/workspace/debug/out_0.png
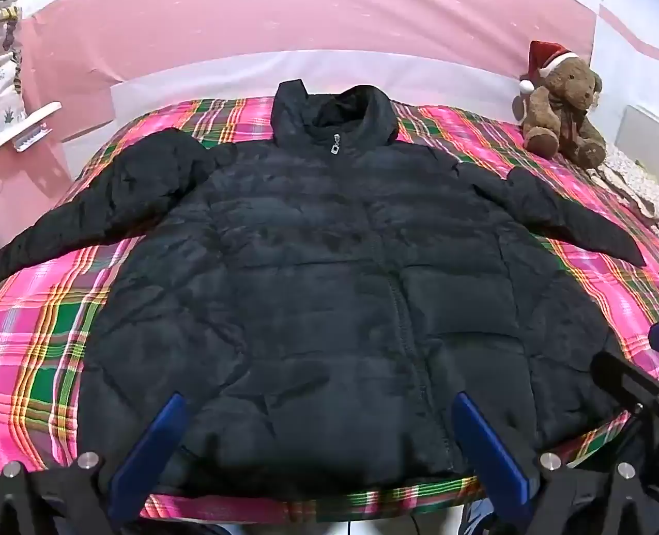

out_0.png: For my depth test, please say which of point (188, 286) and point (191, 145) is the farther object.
Point (191, 145).

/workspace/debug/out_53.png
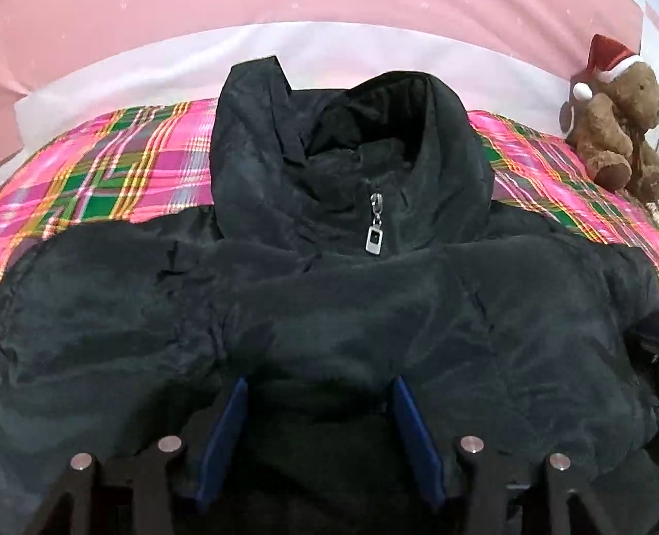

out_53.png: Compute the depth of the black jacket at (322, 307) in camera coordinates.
Approx. 116mm.

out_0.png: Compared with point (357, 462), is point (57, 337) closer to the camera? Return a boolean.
False

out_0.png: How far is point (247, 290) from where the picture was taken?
Approx. 249mm.

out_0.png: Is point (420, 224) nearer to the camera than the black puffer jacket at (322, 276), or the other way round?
The black puffer jacket at (322, 276).

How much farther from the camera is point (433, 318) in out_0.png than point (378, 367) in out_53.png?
134mm.

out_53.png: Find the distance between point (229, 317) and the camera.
Approx. 112mm.

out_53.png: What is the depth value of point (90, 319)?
Approx. 101mm.

